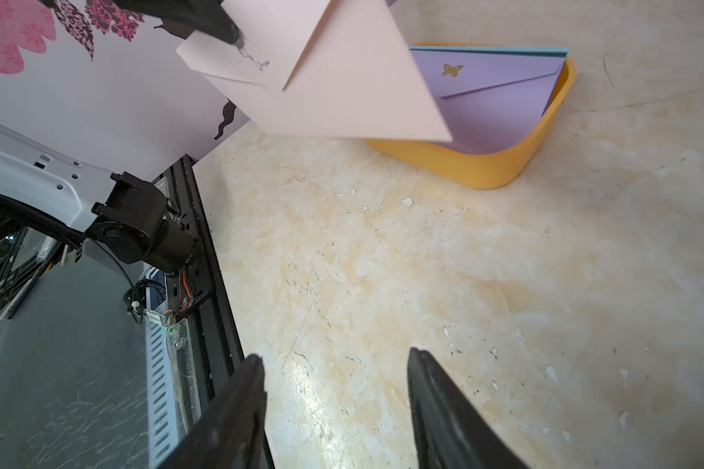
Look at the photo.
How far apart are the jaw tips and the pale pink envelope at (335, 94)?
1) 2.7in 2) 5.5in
2) 5.5in
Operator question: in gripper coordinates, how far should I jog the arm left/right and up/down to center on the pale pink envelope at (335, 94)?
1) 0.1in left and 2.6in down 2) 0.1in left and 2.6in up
2) 0.1in left and 2.6in up
